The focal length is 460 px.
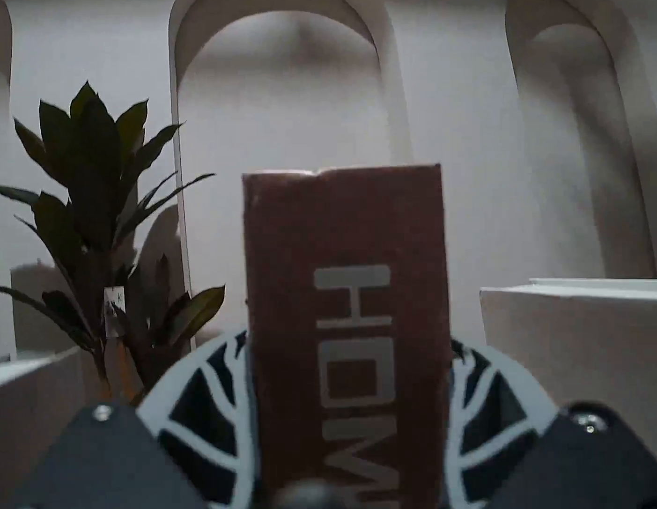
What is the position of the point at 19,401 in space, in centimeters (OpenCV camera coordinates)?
(-12.1, 5.9, 17.3)

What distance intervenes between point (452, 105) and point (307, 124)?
21.49 inches

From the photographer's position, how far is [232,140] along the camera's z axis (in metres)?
1.62

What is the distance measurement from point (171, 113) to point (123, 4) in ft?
1.32

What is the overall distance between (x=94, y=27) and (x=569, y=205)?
1.99 meters

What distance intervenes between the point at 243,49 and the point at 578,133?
1.54m

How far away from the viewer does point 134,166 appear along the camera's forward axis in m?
1.15

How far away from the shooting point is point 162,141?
3.827ft

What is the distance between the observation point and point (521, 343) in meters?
0.25

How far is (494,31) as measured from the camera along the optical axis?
5.479 ft

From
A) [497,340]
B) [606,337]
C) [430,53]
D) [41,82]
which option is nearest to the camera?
[606,337]

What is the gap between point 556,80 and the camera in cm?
196.1

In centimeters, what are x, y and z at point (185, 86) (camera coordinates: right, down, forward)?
(-52.1, -59.3, 158.5)

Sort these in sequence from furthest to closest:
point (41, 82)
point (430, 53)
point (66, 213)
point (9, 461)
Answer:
point (430, 53)
point (41, 82)
point (66, 213)
point (9, 461)

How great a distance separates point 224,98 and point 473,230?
3.362ft

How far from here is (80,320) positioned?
1178 millimetres

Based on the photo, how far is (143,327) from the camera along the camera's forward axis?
124.6 cm

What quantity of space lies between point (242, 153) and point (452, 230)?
80.1 centimetres

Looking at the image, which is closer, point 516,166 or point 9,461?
point 9,461

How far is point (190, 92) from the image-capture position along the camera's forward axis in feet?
5.21

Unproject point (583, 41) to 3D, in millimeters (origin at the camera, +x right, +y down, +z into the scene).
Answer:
(1268, -1038, 2014)

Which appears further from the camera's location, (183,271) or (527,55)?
(527,55)

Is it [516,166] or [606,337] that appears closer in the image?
[606,337]
